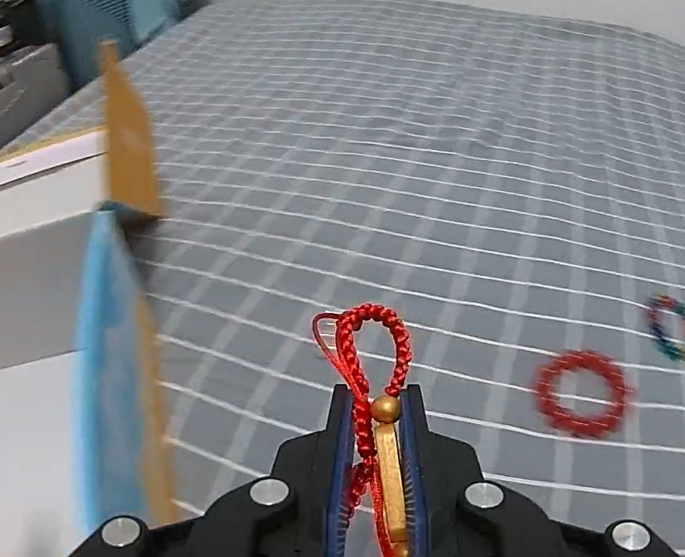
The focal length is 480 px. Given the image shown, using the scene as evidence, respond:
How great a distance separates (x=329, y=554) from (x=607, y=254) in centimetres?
43.4

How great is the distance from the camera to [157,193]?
477 millimetres

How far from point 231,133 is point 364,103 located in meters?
0.20

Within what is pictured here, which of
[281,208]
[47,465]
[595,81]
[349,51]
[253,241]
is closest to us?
[47,465]

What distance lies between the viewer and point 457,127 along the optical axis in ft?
2.04

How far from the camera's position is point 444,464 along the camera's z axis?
0.275 feet

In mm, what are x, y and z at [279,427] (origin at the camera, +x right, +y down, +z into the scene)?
(-41, 94, 292)

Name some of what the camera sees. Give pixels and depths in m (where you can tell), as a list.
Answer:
- grey checked bed (447, 182): 0.514 m
- red braided cord bracelet (369, 353)

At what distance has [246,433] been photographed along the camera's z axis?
11.41 inches

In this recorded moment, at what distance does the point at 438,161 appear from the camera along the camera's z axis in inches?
21.69

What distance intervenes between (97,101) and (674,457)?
1.00 metres

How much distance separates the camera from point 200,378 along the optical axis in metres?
0.32

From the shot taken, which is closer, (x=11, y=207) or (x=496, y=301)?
(x=496, y=301)

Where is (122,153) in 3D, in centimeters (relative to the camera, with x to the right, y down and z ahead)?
(-17.2, -9.6, 33.6)

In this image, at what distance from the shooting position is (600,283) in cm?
37.8

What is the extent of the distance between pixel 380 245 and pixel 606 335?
212 millimetres

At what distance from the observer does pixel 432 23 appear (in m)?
0.91
